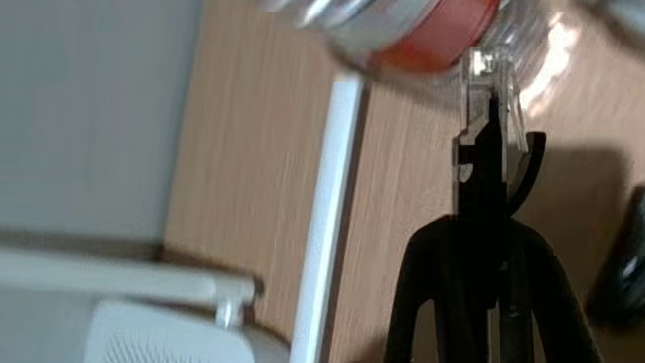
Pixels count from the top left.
Q: I'm trying to tell which is farther from the camera, point 208,38 or point 196,297. Reply in plain English.
A: It's point 208,38.
Q: I'm trying to tell which is farther from the camera, point 248,215 or point 481,154. Reply in plain English.
A: It's point 248,215.
Q: What's the depth to point 241,259? Reply in plain English.
A: It's about 398 millimetres away.
Q: What's the depth of point 23,321 in this frame? Reply in plain English.
A: Point 23,321 sits about 394 millimetres away.
Q: What's the camera's distance to point 192,125? Reply in plain English.
A: Approximately 439 millimetres.
